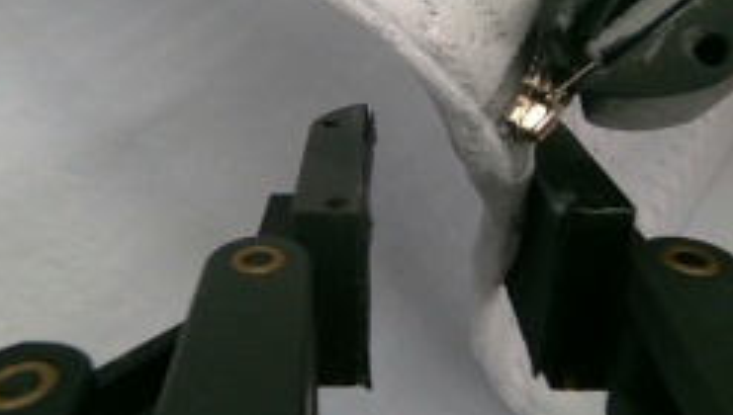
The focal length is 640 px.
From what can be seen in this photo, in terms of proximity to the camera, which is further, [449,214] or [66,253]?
[449,214]

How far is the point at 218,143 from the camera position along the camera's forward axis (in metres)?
0.118

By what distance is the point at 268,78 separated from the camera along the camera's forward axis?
0.124 metres

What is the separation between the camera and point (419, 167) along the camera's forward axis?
13.2cm

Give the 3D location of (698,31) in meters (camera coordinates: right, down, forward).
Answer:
(0.033, -0.017, 0.061)

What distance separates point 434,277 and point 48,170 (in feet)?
0.238

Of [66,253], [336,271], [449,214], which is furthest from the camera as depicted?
[449,214]

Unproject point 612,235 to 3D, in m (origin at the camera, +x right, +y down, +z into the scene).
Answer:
(0.025, 0.003, 0.065)

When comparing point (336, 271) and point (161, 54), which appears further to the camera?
point (161, 54)

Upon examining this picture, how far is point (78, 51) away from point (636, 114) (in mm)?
93

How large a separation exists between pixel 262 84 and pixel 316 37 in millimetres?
17

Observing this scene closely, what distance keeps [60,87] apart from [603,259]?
92 mm

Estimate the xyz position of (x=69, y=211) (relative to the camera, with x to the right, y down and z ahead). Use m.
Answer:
(-0.049, 0.001, 0.106)

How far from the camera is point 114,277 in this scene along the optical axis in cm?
10.6

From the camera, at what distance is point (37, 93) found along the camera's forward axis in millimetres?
108

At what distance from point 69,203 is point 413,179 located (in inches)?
2.52

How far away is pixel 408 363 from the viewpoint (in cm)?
12.3

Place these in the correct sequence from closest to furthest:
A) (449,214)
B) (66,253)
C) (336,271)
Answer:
(336,271), (66,253), (449,214)

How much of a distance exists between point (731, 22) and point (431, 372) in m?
0.084

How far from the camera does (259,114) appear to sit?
0.121m

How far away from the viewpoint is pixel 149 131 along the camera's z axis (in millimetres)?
113

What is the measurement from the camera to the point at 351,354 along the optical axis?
0.068 metres

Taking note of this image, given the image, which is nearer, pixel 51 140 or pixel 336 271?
pixel 336 271
